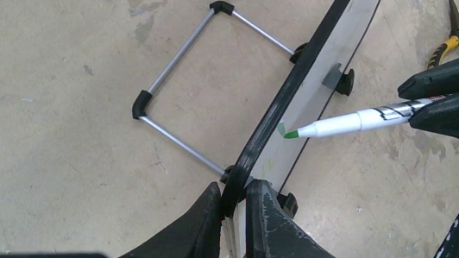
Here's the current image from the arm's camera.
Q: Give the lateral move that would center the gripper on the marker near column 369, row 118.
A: 0.058 metres right
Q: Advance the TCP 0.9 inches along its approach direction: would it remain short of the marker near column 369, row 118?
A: Yes
